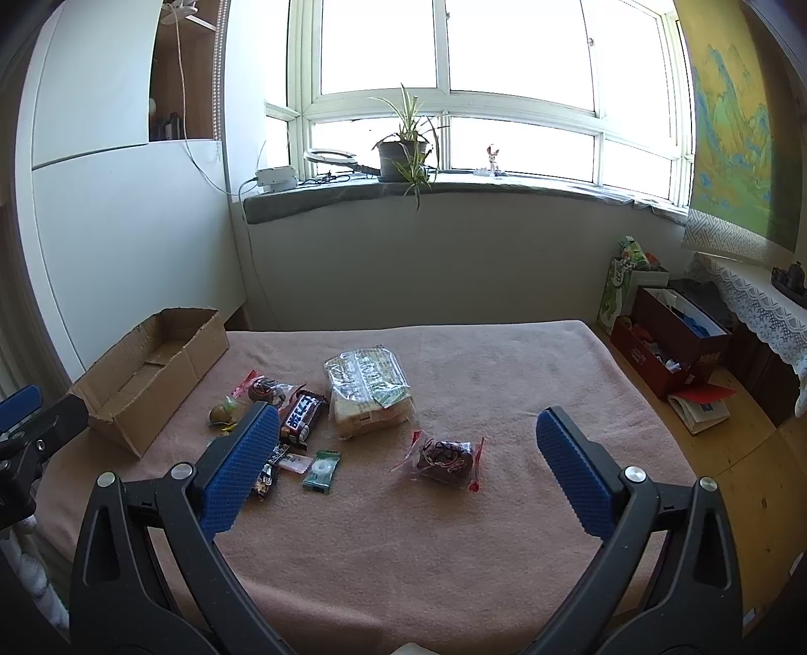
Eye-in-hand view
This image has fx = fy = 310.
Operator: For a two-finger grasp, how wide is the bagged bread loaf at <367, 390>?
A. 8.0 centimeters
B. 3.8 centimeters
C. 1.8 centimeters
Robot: A.
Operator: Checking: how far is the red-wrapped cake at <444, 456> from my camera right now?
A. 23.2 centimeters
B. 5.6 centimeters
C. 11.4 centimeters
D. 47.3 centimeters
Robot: A.
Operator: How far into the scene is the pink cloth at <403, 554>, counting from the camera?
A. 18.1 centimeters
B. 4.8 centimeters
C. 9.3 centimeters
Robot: A.
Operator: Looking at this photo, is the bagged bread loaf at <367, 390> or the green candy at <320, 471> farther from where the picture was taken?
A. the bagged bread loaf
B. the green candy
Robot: A.
